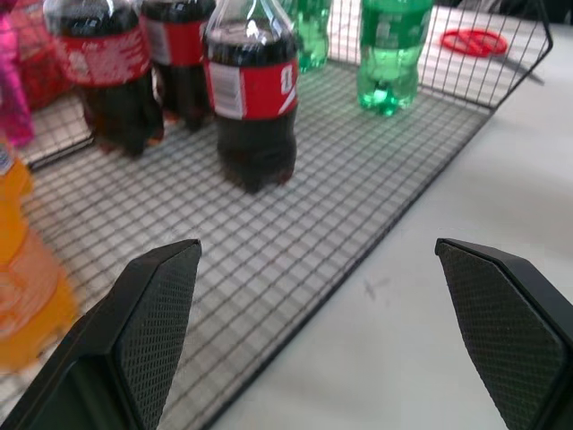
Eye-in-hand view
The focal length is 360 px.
(1) Which object lies further away from the lens, pixel (227, 310) or pixel (131, 133)?
Solution: pixel (131, 133)
(2) Which of pixel (252, 288) and pixel (171, 283) is the camera farther from?
Solution: pixel (252, 288)
(3) 100 millimetres: is pixel (207, 218) farther than that from the camera? Reply YES or NO.
Solution: YES
